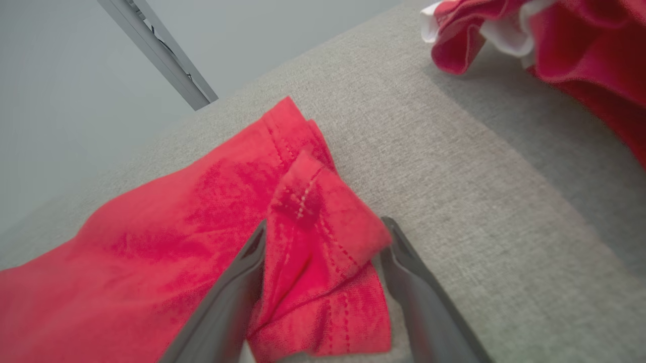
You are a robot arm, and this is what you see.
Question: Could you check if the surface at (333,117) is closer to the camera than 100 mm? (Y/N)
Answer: N

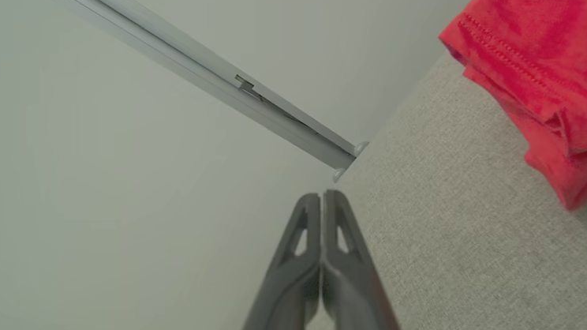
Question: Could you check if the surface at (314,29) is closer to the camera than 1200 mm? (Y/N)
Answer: Y

